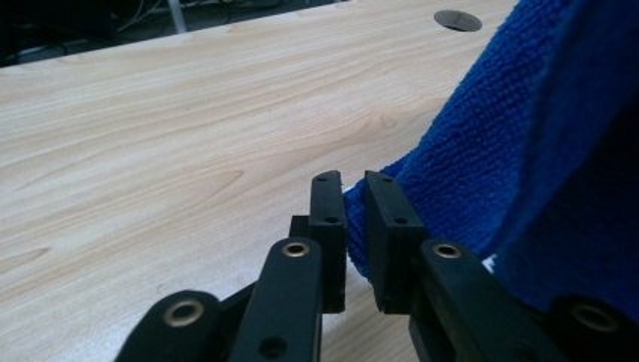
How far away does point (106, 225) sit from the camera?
0.162m

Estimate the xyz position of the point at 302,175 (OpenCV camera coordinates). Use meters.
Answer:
(-0.010, -0.003, 0.191)

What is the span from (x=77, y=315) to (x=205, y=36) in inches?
9.32

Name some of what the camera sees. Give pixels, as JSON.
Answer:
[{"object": "blue cloth", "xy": [511, 151]}]

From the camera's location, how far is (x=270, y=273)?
63 mm

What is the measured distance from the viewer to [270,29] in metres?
0.301

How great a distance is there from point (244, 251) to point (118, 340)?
0.061 meters

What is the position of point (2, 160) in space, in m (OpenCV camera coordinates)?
(-0.180, -0.012, 0.184)

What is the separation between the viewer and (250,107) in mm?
228

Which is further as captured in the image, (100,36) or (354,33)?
(100,36)

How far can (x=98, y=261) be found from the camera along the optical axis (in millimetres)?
150

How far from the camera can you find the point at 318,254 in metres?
0.069

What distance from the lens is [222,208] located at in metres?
0.173

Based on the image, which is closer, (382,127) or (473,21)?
(382,127)

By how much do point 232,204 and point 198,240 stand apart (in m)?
0.026

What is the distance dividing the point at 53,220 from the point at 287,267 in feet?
0.525

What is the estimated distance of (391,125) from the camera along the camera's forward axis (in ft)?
0.738

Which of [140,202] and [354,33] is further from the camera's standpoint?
[354,33]
